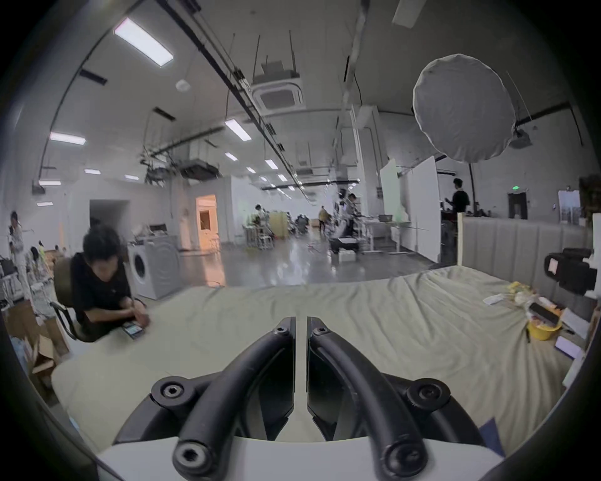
[INFO] the surface at column 280, row 135 or the surface at column 287, row 273 in front: The surface at column 287, row 273
[INFO] closer to camera (the surface at column 274, row 205 vs the surface at column 379, row 207): The surface at column 379, row 207
[INFO] the surface at column 413, row 149 z-depth: 592 centimeters
